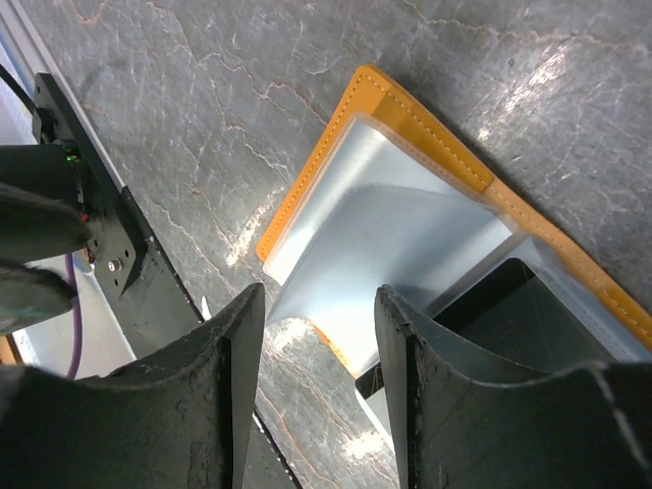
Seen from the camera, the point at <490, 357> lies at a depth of 82 millimetres.
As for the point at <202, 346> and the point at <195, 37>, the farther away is the point at <195, 37>.
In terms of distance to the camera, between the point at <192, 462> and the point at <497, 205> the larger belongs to the point at <497, 205>.
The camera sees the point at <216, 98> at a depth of 204 millimetres.
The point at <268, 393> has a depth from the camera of 230 millimetres.
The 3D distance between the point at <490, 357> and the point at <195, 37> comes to 207 millimetres.
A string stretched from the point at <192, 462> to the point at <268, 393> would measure 168 millimetres.
